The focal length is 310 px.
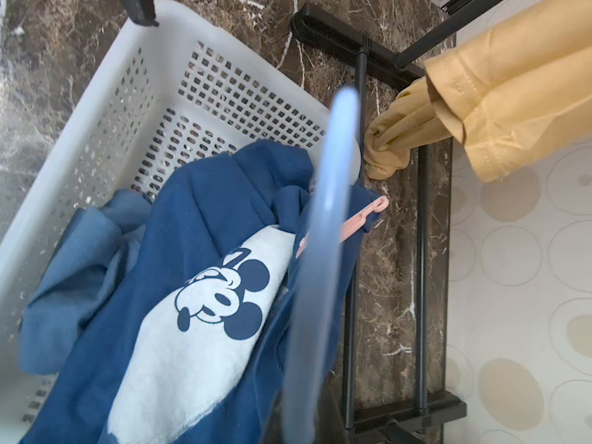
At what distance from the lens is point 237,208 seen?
29.8cm

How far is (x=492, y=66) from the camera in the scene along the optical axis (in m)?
0.18

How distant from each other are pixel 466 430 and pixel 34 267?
70.0cm

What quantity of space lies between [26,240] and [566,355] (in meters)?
0.68

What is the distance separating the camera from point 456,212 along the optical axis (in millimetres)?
657

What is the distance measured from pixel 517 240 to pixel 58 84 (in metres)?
0.70

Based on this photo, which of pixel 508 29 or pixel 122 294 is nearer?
pixel 508 29

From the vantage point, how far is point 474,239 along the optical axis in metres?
0.61

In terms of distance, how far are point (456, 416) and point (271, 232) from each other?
504mm

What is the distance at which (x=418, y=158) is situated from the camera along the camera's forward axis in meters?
0.56

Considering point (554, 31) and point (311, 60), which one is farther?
point (311, 60)

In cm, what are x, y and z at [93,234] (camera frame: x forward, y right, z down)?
(22.7, -14.7, 0.9)

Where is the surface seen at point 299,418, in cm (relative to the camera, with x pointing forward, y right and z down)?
(6.9, 0.1, 4.2)

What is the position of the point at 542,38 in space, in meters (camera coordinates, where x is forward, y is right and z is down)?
(0.164, 0.134, -0.093)

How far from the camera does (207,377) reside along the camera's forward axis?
208 millimetres

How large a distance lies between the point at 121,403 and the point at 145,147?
0.25 meters

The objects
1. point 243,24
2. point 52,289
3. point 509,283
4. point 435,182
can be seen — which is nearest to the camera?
point 52,289

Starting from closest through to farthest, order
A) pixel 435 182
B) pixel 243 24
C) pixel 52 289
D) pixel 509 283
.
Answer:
1. pixel 52 289
2. pixel 243 24
3. pixel 509 283
4. pixel 435 182

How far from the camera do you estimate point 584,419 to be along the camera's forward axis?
43.1 cm

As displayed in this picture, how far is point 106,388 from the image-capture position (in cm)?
21.1

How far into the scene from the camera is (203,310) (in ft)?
0.74

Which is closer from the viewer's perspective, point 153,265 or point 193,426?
point 193,426

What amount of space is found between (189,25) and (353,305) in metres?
0.37
